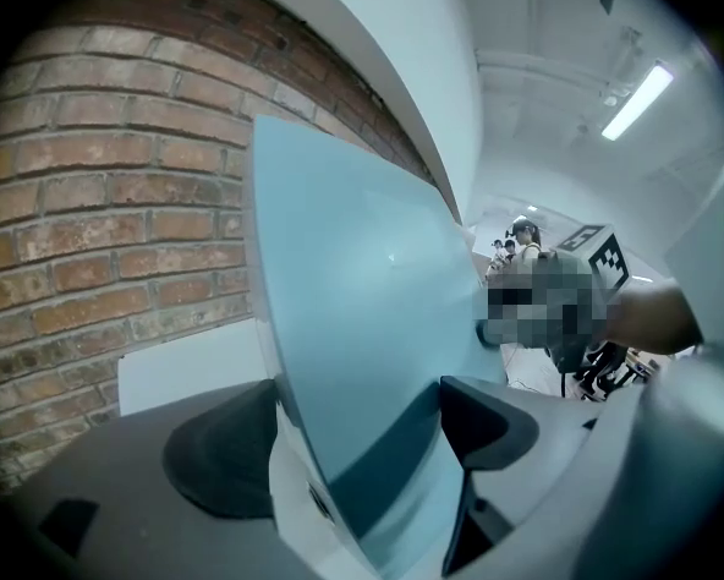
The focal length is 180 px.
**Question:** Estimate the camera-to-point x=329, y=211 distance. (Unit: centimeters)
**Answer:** 8.1

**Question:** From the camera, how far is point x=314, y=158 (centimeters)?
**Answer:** 8.7

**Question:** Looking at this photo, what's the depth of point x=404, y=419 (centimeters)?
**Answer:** 7.0

